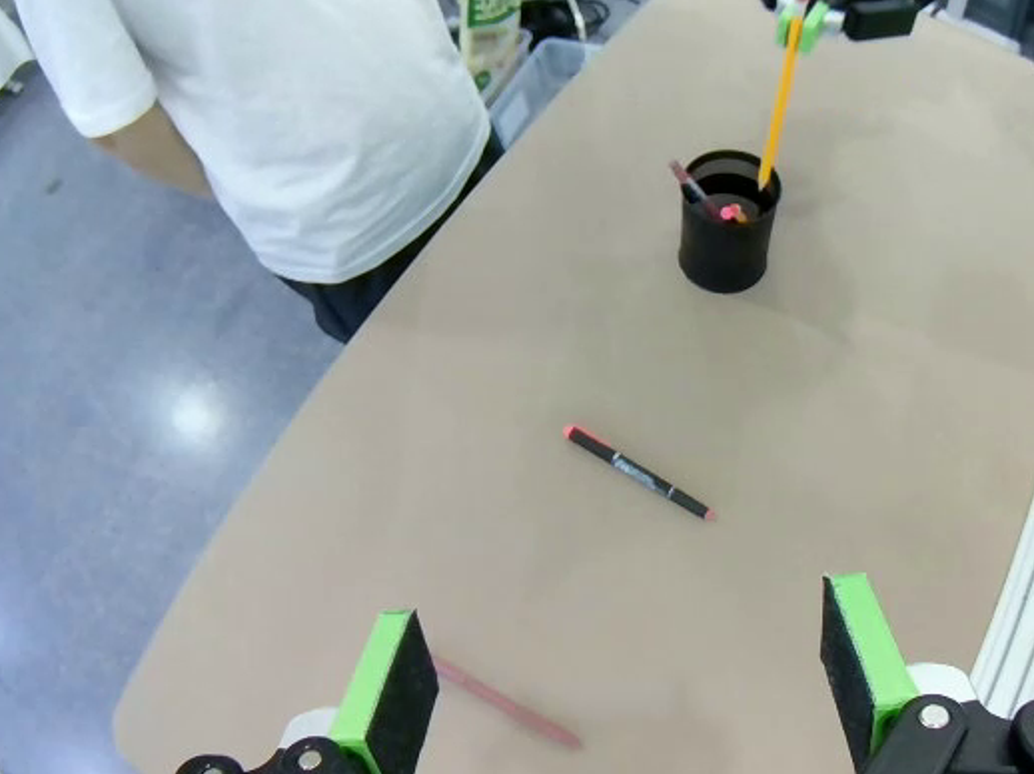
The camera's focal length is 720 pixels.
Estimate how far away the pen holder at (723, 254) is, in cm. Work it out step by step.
Real span ≈ 12.6 cm
Opposite edges: (716, 292), (738, 152)
Apparent span = √((738 − 716)² + (292 − 152)²) = 142 px
Depth = focal length × real span ÷ apparent span = 720 × 12.6 ÷ 142 = 63.9 cm
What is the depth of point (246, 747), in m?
0.492
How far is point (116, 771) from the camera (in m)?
1.306
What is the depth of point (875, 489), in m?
0.561
